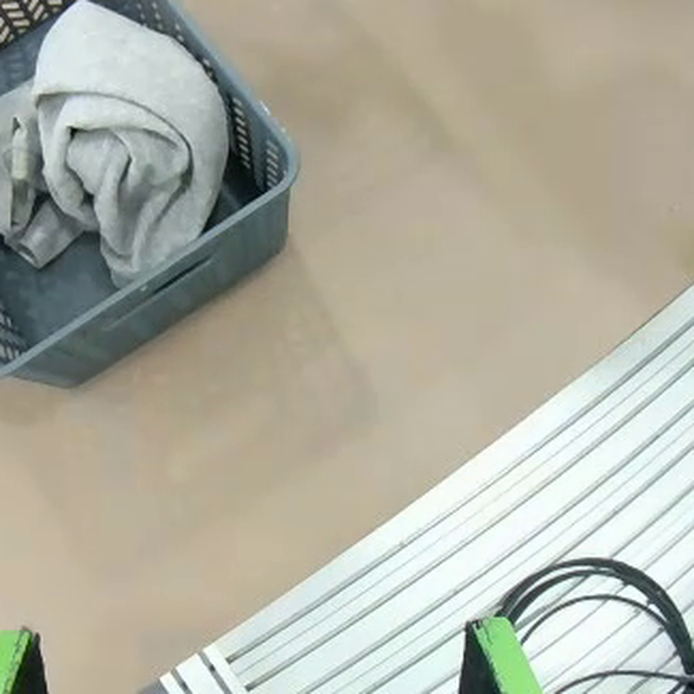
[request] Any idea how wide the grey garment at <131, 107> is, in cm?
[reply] 12.3 centimetres
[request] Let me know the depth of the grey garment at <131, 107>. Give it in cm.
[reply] 41.7 centimetres
